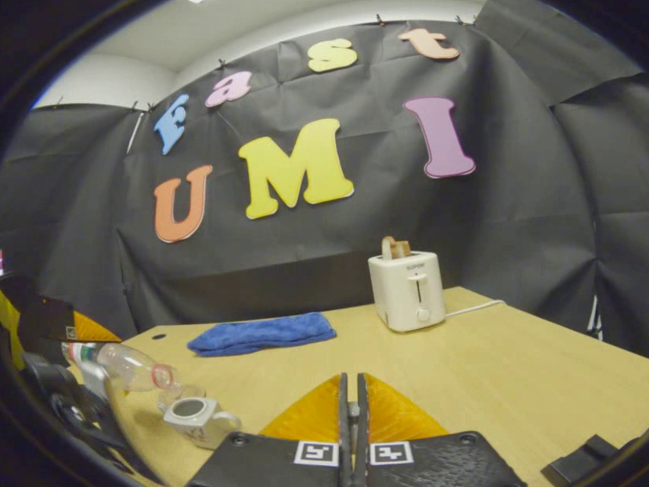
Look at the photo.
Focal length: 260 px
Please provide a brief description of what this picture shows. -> The picture shows a wide-angle view of a gripper above a light wooden table holding several household items, with large colourful letters mounted on a dark backdrop behind it.
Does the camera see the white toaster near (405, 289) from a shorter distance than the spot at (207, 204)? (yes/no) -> Yes
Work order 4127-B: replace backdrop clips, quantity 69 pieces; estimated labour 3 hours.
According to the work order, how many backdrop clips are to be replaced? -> The work order specifies 69 pieces.
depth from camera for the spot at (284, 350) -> 48.3 cm
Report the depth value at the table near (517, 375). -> 20.4 cm
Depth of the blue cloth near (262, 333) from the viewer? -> 53.5 cm
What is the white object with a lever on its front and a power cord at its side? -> It is a toaster.
